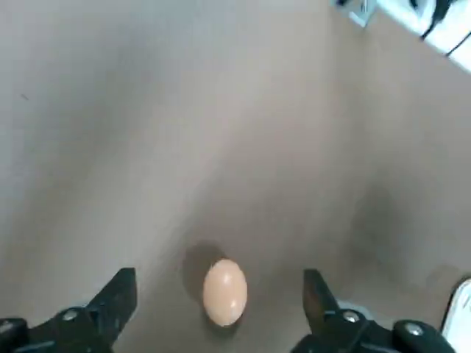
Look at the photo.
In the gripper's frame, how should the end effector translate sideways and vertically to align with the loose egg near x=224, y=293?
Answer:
0.004 m left / 0.059 m down
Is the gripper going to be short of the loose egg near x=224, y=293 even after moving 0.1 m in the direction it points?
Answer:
No
